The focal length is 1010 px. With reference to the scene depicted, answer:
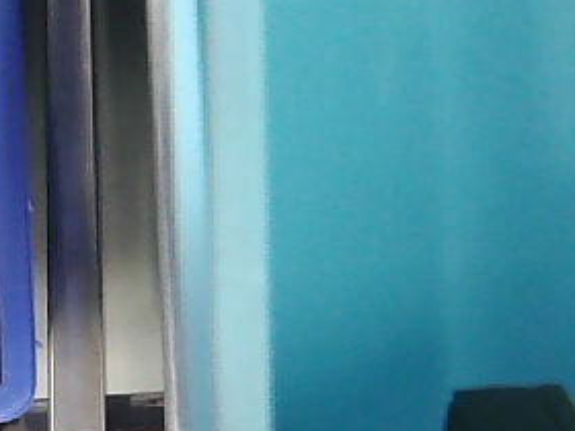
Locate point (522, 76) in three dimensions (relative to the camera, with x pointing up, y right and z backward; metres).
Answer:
(0.028, 0.047, -0.209)

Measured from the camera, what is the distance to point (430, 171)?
210 mm

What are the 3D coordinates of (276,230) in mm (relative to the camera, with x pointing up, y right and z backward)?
(-3, -2, -215)

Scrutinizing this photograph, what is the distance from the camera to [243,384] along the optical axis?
0.10 m

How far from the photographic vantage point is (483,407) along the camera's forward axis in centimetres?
10.3

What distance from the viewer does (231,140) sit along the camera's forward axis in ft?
0.36

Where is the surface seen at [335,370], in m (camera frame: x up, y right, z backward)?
(-0.032, 0.010, -0.213)

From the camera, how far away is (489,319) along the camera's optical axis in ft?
0.68

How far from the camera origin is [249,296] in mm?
107

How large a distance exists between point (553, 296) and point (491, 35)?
0.176 ft

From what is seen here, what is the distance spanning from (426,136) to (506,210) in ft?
0.07

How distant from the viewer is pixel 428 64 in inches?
8.30

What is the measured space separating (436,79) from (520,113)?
0.059 ft

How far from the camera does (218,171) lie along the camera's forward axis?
109mm

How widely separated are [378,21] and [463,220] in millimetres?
45

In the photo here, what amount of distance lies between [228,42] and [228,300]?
2.9 centimetres

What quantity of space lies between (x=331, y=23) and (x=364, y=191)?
3.6 cm

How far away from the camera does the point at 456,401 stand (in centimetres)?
10.5
